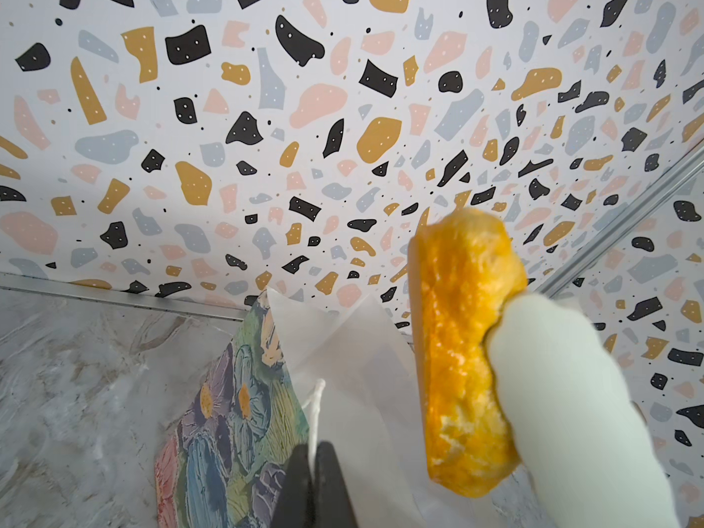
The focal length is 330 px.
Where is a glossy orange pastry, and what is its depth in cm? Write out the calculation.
Pixel: (466, 270)
Opposite edges: (462, 208), (483, 494)
Size in pixels = sqrt((483 - 462)^2 + (494 - 208)^2) = 287 px
True size ≈ 9.8 cm
Distance from the camera = focal length * true size / size in pixels = 330 * 9.8 / 287 = 11.3 cm
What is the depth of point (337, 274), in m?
0.618
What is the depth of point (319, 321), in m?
0.245
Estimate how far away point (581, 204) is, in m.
0.679
